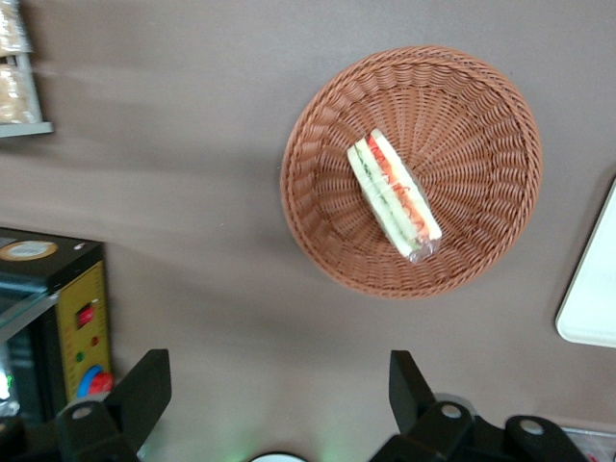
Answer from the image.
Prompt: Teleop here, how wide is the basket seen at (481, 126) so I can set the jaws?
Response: 11.4in.

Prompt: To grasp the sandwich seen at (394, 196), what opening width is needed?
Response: 2.1in.

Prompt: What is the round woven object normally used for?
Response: Holding or serving food and other items.

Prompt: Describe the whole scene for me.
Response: A round woven basket holding a wrapped sandwich sits on a plain grey surface. A black and yellow machine with coloured buttons or lights is at the left, and part of a white flat object shows at the right edge. Black gripper parts reach in from the bottom of the view.

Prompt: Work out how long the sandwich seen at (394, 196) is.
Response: 6.0in.

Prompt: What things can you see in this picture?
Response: A woven basket, a wrapped sandwich, a black and yellow machine, part of a white flat object, some clear-wrapped items at the top left and black gripper parts.

